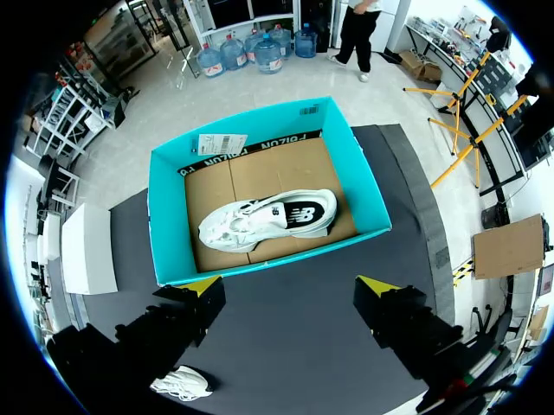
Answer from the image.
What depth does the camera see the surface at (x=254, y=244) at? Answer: About 36.6 centimeters.
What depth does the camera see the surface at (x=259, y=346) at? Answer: About 34.8 centimeters.
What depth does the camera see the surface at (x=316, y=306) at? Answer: About 36.9 centimeters.
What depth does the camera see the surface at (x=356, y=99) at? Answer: About 144.3 centimeters.
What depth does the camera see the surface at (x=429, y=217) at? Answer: About 40.5 centimeters.
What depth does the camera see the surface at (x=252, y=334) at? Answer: About 35.6 centimeters.
